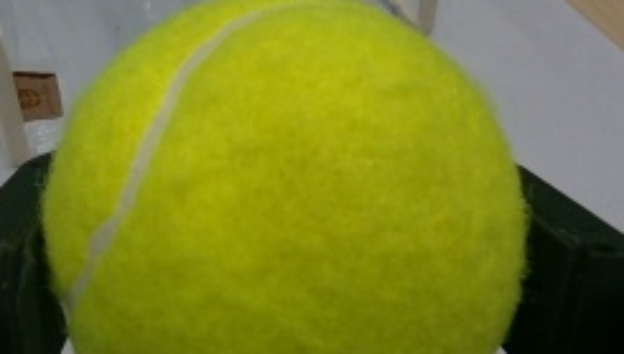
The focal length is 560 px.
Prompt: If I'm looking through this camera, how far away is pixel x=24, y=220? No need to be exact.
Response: approx. 0.07 m

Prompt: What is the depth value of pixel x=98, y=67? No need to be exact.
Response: approx. 0.29 m

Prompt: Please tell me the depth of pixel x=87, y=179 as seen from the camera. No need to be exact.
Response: approx. 0.06 m

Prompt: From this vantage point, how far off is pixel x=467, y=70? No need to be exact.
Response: approx. 0.33 m

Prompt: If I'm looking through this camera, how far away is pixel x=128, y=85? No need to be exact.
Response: approx. 0.06 m

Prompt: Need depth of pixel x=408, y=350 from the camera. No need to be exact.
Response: approx. 0.06 m

